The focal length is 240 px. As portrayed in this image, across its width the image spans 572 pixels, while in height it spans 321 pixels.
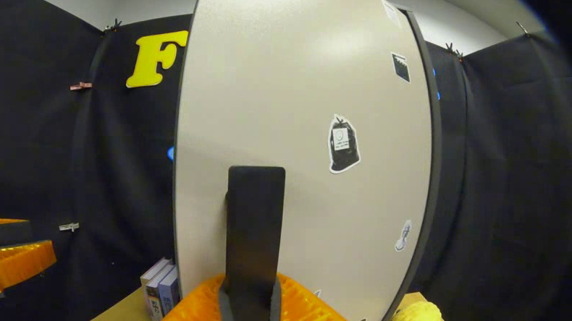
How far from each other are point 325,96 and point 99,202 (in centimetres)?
93.6

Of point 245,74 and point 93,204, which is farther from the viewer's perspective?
point 93,204

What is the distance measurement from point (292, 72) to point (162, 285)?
552mm

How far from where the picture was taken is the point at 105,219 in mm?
679

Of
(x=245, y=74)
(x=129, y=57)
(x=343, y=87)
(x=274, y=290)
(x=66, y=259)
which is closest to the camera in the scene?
(x=274, y=290)

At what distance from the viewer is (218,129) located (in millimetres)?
132

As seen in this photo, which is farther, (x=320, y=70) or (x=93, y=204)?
(x=93, y=204)

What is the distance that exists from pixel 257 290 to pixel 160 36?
1.052m

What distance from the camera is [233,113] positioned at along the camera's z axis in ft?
0.447

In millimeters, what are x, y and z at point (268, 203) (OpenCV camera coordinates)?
(-8, 24, 112)

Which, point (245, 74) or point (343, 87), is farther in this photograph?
point (343, 87)

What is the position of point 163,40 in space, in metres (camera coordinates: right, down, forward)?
(-0.479, -0.581, 0.740)

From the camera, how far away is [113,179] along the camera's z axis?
69.6 cm

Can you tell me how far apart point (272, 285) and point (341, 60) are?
0.191m

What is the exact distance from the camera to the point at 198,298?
0.313 ft

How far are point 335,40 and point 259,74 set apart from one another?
8.4cm

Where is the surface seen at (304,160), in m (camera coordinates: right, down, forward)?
(0.013, 0.000, 0.157)

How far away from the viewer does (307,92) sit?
159mm

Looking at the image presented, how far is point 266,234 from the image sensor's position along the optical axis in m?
0.111

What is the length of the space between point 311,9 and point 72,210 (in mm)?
994

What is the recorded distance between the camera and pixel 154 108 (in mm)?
728

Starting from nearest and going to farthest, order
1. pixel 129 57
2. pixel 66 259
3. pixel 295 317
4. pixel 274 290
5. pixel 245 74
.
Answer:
pixel 295 317, pixel 274 290, pixel 245 74, pixel 66 259, pixel 129 57

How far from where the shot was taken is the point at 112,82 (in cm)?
71.7
